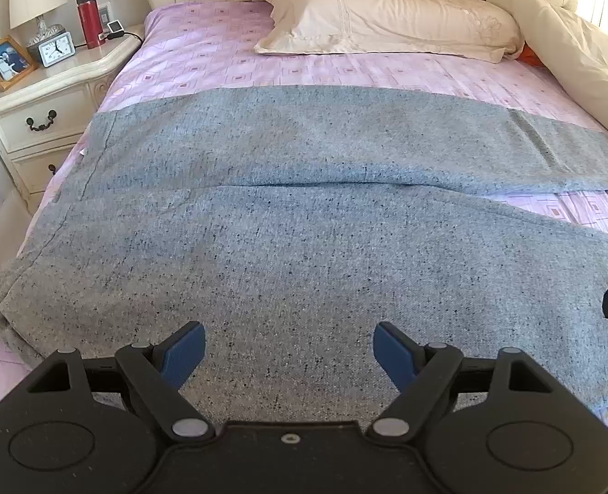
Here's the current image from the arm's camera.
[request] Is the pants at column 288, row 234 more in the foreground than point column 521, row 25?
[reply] Yes.
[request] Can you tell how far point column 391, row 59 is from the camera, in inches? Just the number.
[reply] 20.1
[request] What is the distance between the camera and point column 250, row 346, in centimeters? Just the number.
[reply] 19.3
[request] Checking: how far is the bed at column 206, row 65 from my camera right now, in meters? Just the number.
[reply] 0.493
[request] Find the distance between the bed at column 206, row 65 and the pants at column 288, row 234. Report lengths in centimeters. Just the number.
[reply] 40.8
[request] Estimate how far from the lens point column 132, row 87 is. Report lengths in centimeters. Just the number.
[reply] 45.5
